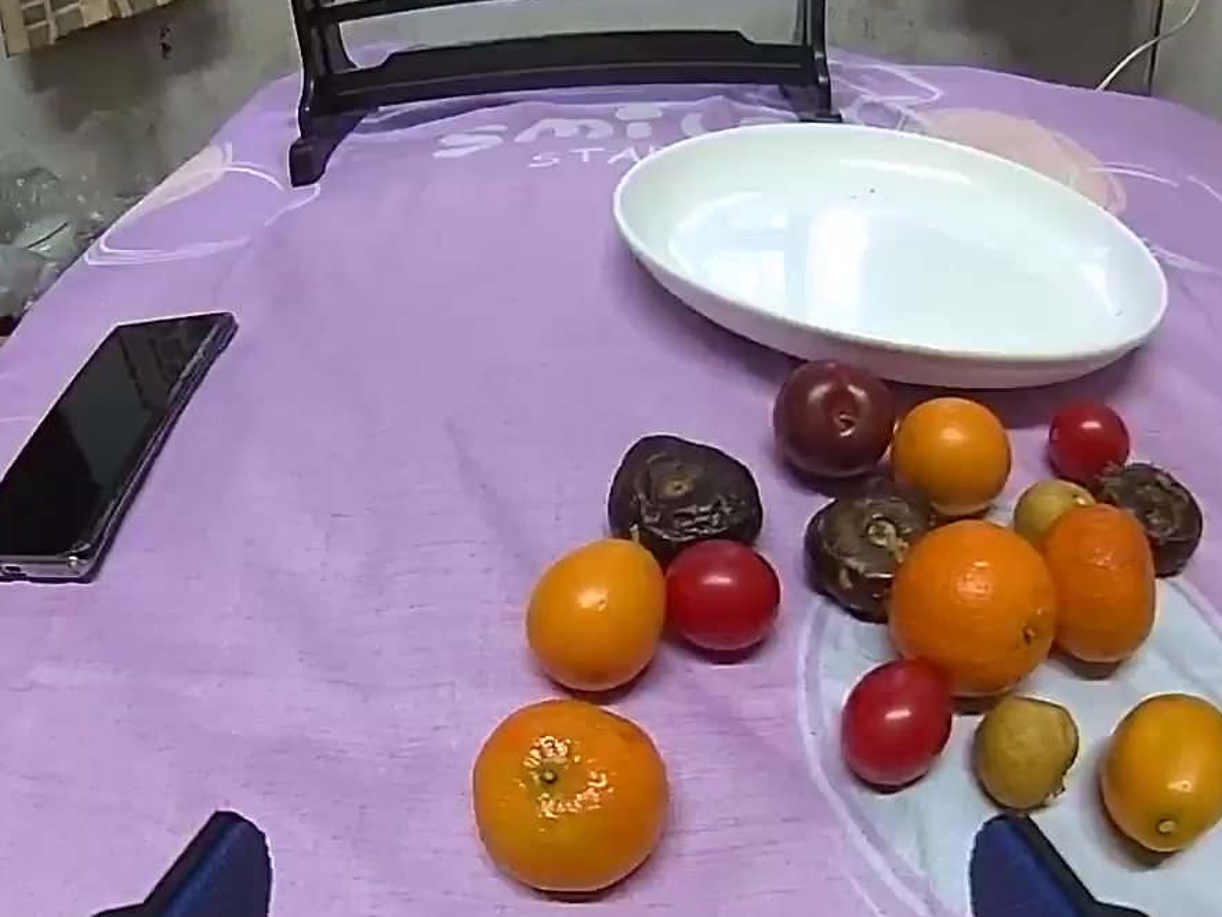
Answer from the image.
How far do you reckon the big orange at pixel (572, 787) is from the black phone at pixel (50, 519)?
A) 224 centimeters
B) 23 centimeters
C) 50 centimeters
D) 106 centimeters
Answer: B) 23 centimeters
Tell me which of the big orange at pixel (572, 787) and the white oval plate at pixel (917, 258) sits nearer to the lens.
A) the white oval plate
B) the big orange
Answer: B) the big orange
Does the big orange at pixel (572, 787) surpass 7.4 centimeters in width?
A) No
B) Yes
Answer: A) No
